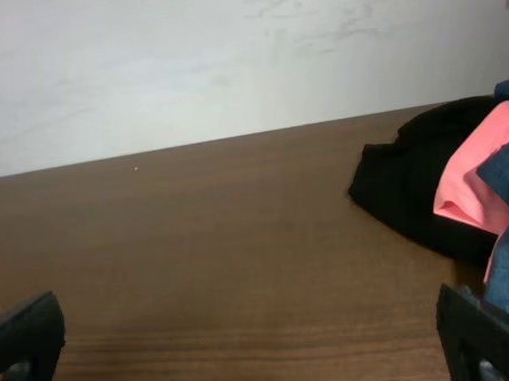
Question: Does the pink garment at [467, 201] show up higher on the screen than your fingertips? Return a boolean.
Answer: True

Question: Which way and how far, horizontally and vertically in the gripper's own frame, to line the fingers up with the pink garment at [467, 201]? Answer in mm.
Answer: right by 186 and down by 70

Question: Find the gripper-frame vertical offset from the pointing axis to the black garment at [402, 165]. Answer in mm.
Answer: down by 76

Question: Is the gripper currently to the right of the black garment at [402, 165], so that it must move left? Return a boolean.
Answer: False

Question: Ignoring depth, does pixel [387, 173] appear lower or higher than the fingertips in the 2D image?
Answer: Higher

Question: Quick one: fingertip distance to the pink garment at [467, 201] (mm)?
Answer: 274

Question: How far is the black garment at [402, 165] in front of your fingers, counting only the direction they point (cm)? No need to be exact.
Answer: 28

